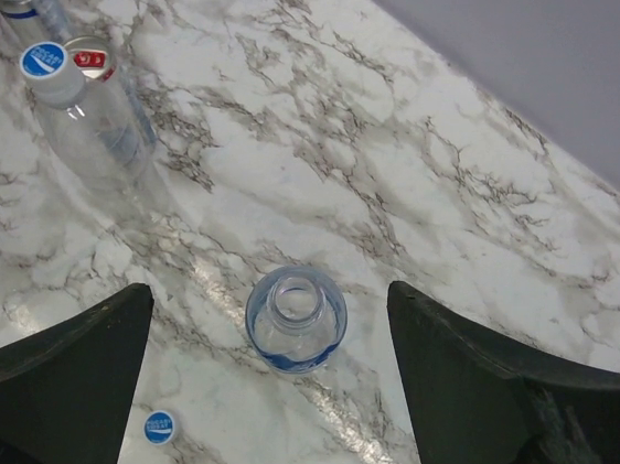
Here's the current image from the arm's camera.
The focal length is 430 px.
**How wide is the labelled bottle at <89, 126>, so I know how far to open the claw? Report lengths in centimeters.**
5.9 cm

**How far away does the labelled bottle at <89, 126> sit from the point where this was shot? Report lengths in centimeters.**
29.9 cm

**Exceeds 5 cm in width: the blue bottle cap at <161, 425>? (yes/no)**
No

